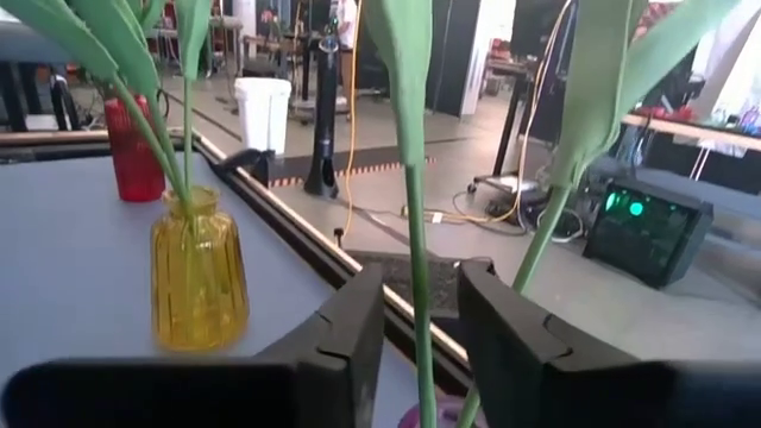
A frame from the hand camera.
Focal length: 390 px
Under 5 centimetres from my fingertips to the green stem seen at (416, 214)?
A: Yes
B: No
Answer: A
